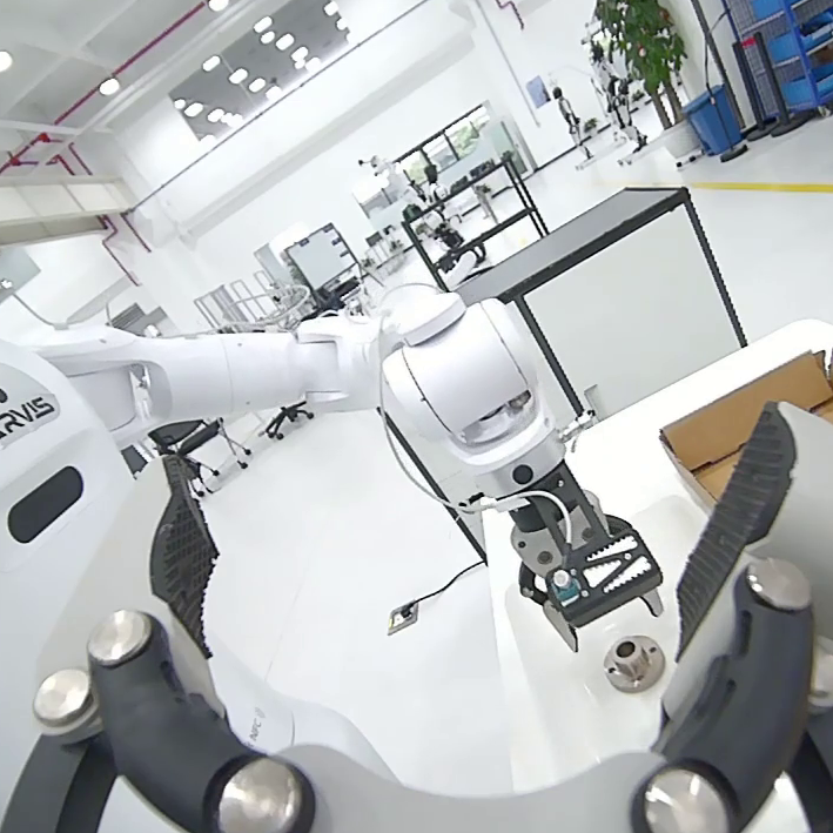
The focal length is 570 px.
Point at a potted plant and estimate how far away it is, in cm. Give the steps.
Pixel: (636, 25)
Endpoints: (624, 59), (673, 27)
Size in the image = sqrt((673 - 624)^2 + (59 - 27)^2) = 59 px
Actual size: about 42.8 cm
Distance from the camera = focal length * actual size / size in the image = 570 * 42.8 / 59 = 413.5 cm
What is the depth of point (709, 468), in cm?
69.2
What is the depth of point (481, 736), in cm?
138.5
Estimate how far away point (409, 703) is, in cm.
161.7
